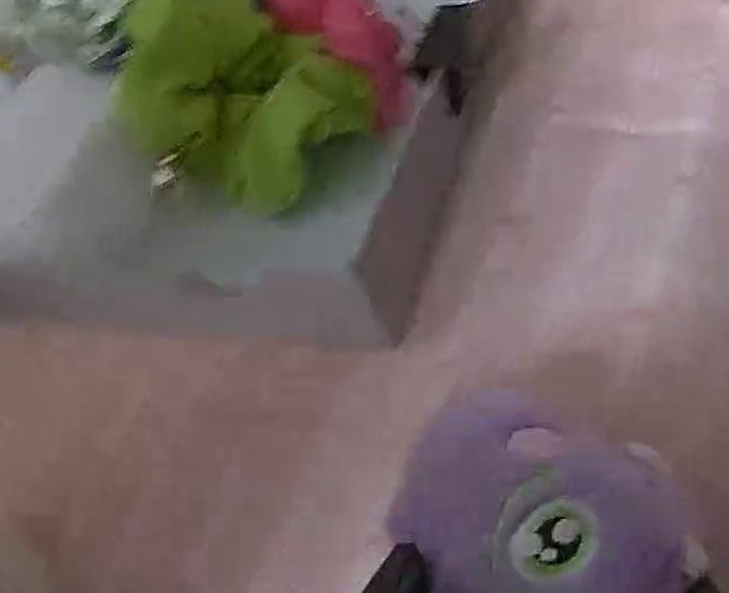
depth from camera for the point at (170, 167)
26.0 centimetres
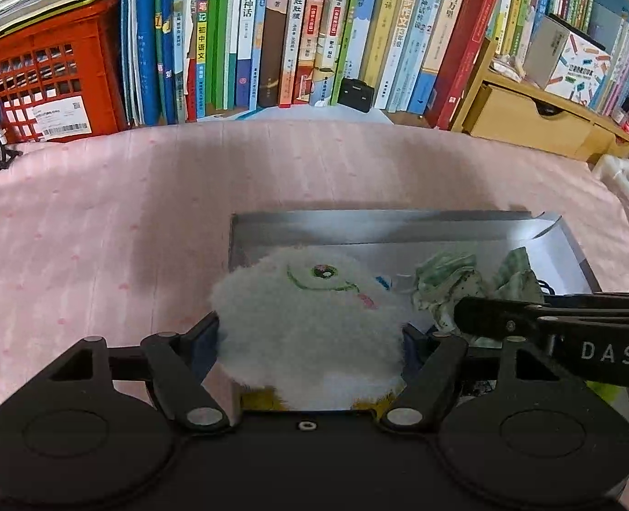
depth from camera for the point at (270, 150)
29.6 centimetres
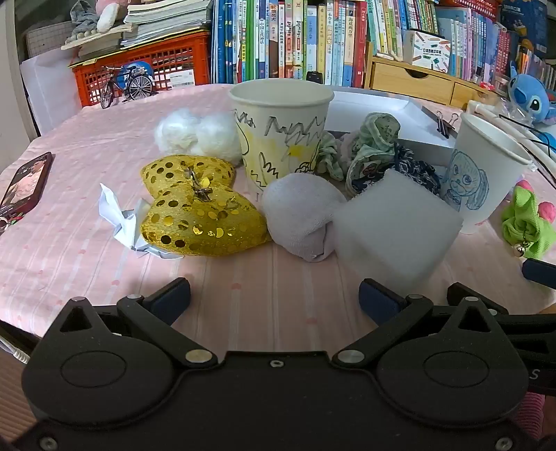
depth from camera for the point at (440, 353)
5.3 centimetres
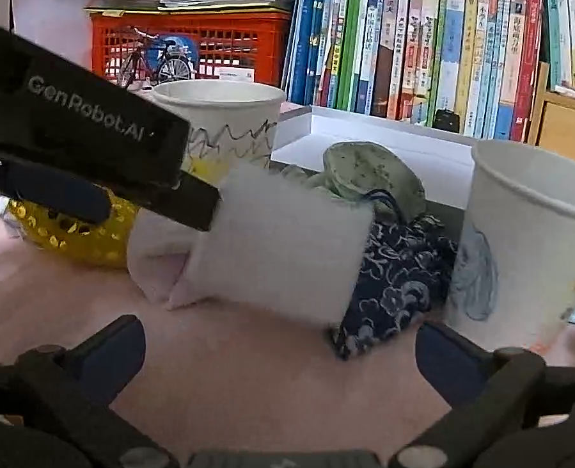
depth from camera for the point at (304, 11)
64.4 centimetres
